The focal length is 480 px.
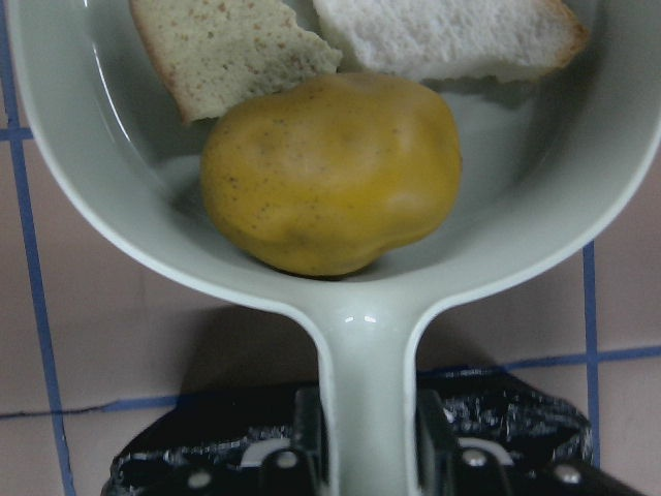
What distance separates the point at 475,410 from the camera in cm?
31.9

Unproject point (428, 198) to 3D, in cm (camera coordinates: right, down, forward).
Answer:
(3.1, -1.6, 15.4)

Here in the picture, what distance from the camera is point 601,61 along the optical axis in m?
0.186

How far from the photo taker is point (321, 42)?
0.608ft

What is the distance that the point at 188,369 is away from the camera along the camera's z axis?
42.0 centimetres

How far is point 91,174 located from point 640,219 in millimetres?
439

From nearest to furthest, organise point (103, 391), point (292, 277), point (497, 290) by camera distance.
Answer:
1. point (497, 290)
2. point (292, 277)
3. point (103, 391)

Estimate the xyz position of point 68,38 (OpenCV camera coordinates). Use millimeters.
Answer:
(-96, -76, 173)

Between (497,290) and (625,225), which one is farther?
(625,225)

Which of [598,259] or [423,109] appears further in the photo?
[598,259]

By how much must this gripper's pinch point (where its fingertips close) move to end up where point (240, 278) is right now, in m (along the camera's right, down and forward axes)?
(-0.043, -0.047, 0.000)

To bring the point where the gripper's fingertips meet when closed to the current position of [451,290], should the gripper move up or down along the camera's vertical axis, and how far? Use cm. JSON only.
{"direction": "up", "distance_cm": 4.4}

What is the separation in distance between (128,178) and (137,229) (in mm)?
36

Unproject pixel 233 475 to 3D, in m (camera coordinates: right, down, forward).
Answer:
(-0.024, 0.056, 0.118)

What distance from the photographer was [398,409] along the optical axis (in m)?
0.139

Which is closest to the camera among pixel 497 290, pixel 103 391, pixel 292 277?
pixel 497 290

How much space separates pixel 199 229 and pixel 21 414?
35.3 cm

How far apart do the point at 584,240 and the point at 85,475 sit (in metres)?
0.455

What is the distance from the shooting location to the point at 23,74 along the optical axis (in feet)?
0.484

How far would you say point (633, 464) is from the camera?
44.1 centimetres

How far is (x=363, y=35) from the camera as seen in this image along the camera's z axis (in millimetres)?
187

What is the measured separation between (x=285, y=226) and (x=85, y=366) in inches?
13.80

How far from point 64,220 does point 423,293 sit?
0.362 meters

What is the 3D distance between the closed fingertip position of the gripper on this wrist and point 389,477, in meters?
0.027

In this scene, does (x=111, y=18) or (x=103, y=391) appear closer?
(x=111, y=18)

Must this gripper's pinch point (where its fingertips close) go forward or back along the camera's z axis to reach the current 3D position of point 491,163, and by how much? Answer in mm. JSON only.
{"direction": "forward", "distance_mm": 43}

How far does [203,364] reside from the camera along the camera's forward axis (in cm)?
42.0
